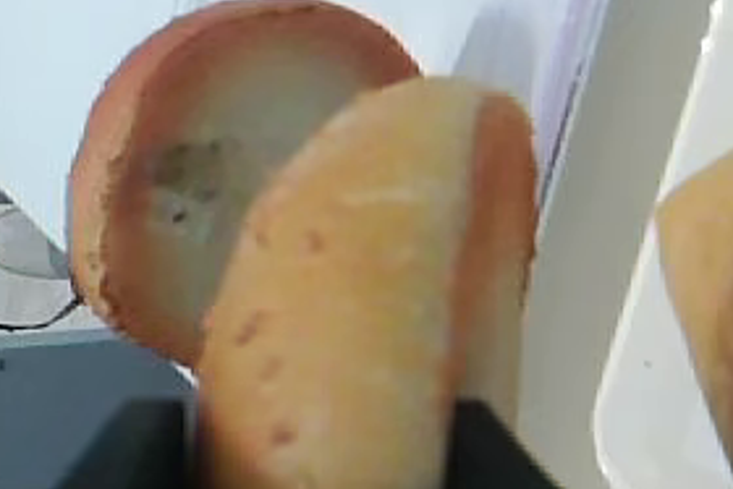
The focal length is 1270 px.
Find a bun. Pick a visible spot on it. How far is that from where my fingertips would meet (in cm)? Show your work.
Where the fingertips would meet: at (301, 484), depth ≈ 12.2 cm
Bun: at (226, 92), depth ≈ 28.8 cm
Ahead = object depth − fingertip depth = 28.8 − 12.2 = 16.6 cm
Right of the fingertips ≈ -1.8 cm
Down from the fingertips ≈ -5.5 cm
Distance = √(ahead² + right² + down²) = √(16.6² + (-1.8)² + (-5.5)²) = 17.6 cm
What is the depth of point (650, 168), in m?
0.279
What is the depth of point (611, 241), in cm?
28.3
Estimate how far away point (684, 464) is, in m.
0.279
